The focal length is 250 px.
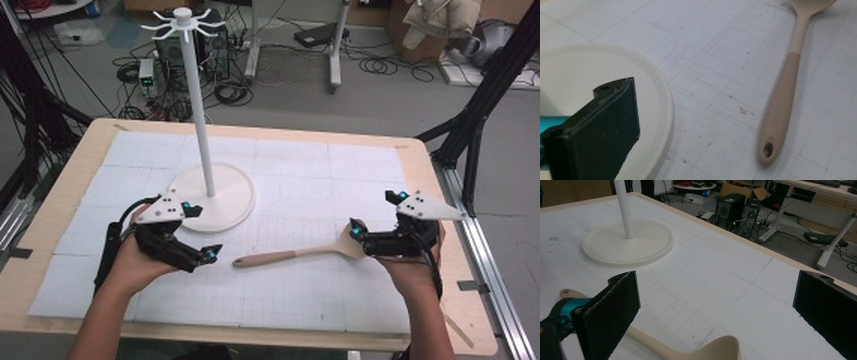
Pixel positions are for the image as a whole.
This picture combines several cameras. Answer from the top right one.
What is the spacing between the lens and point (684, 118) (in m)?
0.245

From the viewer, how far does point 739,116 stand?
9.54 inches

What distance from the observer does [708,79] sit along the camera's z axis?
27.4cm

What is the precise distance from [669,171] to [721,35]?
7.14 inches

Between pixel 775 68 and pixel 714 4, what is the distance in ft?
0.479

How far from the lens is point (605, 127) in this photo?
74mm

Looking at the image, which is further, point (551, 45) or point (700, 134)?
point (551, 45)

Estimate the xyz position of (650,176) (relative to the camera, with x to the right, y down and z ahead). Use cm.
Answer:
(-3.7, 6.7, 20.6)

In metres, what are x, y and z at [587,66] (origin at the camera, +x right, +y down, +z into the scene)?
(-0.118, -0.026, 0.282)

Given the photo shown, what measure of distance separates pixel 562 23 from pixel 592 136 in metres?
0.336

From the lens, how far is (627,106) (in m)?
0.087

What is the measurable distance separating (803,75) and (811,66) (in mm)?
20

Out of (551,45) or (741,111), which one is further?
(551,45)

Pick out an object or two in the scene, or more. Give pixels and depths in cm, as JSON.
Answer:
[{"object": "spoon", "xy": [795, 53], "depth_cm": 27.2}]

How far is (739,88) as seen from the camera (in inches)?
10.38

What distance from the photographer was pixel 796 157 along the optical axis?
213 millimetres

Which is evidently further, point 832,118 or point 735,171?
point 832,118

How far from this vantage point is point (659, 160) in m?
0.212
